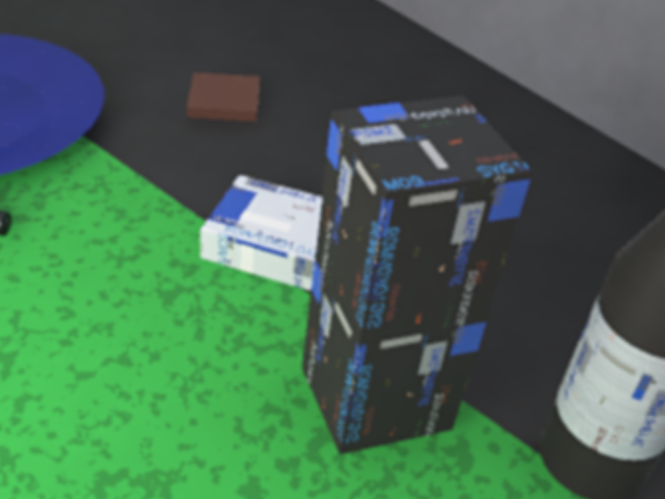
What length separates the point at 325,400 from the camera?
1.655 feet

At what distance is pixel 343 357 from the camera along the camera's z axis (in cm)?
46.2

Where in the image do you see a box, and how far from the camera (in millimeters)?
(406,266), 410 millimeters

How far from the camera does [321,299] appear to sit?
483 mm

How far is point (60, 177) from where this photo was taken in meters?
0.665

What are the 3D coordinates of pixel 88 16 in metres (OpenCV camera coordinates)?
(-0.256, -0.243, 0.880)

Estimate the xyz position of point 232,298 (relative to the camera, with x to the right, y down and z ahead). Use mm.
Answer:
(-69, 33, 583)

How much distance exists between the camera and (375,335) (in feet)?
1.430

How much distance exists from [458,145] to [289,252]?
202mm

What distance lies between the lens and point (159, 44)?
84.8cm

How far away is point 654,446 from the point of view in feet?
1.520

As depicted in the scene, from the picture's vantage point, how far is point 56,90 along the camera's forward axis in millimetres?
747

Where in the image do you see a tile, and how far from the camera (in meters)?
(224, 98), 0.763 meters
